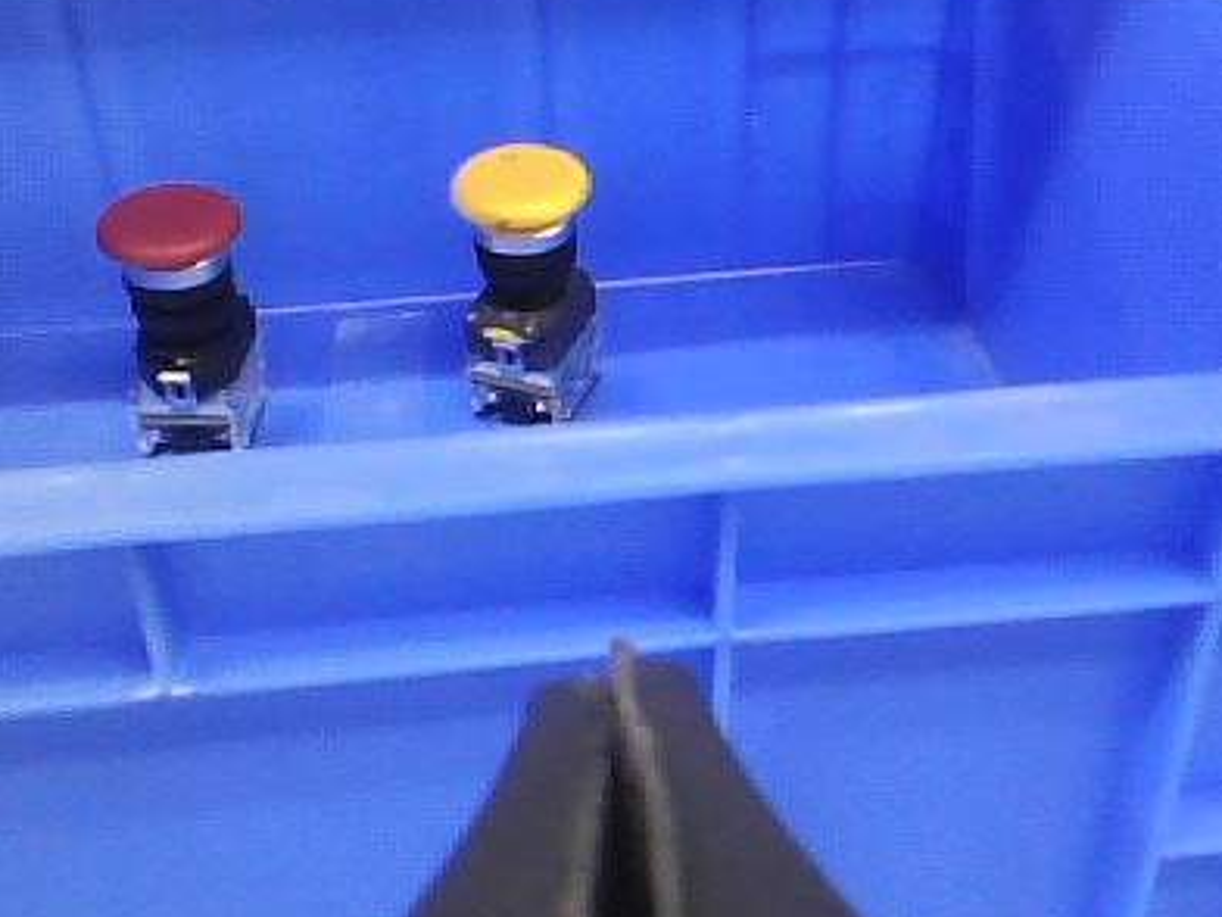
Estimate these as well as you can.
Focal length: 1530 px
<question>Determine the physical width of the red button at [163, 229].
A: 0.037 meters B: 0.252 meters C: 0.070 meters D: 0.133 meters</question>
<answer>A</answer>
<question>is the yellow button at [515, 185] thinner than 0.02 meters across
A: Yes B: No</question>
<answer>B</answer>
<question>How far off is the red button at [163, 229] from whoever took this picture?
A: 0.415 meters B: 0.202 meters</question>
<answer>A</answer>
